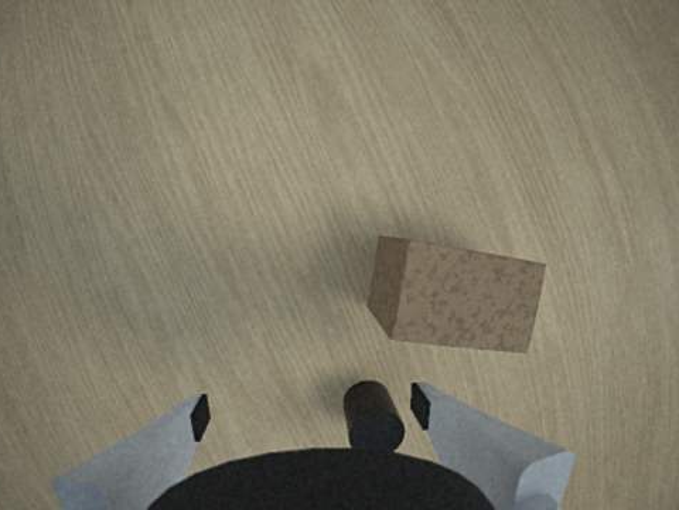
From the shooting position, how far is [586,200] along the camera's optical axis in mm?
221

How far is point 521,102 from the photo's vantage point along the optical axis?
0.213m

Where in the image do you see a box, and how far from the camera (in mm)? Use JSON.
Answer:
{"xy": [454, 295], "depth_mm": 147}

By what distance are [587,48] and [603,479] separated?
14.00 inches

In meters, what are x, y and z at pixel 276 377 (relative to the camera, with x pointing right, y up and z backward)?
(-0.036, -0.073, -0.213)

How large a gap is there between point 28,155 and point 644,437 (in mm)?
554

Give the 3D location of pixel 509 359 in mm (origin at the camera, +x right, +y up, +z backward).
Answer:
(112, -67, -224)

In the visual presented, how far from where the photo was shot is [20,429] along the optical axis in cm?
20.2

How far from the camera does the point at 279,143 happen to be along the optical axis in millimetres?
204

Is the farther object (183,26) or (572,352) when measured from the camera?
(572,352)

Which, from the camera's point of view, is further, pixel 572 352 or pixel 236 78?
pixel 572 352

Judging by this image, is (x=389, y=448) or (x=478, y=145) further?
(x=478, y=145)

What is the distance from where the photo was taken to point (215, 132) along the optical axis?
0.201 m

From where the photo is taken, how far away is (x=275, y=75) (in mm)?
201

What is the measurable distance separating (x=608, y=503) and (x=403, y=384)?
0.920 ft

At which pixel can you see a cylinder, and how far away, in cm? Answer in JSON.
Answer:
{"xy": [372, 417], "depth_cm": 17.7}

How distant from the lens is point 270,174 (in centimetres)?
20.5

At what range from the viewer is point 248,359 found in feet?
0.693

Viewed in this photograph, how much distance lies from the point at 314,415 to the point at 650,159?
1.030 ft
